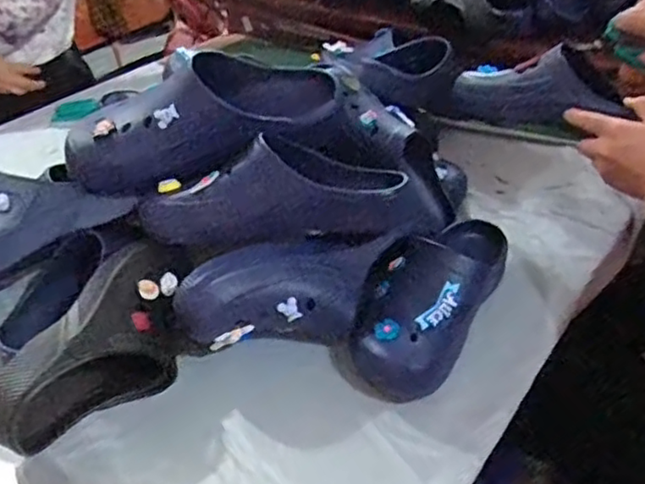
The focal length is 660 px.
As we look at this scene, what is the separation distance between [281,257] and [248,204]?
66 mm

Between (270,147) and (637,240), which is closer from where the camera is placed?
(270,147)

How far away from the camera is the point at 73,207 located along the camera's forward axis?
0.70 m

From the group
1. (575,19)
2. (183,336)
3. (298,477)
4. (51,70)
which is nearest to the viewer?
(298,477)

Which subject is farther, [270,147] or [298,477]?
[270,147]

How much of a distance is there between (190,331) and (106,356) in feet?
0.28

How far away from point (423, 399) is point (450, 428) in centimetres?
3.6

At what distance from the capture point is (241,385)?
0.67m

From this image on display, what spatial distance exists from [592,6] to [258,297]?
80.2 centimetres

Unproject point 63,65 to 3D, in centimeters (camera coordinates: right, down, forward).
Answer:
(-50.1, -34.2, 127.3)

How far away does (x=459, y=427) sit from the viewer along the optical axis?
617mm

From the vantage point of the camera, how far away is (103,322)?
607 millimetres

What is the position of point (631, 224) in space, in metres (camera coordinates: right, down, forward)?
(0.401, -0.023, 0.855)

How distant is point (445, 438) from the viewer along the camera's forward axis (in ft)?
2.01

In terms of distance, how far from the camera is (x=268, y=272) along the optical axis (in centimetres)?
65.6

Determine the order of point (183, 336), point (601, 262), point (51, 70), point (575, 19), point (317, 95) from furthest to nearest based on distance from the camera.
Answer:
point (51, 70) → point (575, 19) → point (601, 262) → point (317, 95) → point (183, 336)

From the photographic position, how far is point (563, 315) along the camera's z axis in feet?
2.46

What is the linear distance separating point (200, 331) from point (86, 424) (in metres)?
0.14

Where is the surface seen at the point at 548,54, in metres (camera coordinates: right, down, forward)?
(0.253, -0.210, 0.736)

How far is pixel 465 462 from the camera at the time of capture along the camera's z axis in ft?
1.96

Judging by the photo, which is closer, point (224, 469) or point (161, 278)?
point (224, 469)

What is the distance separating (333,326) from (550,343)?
9.56 inches

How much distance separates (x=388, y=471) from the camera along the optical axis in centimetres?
59.3
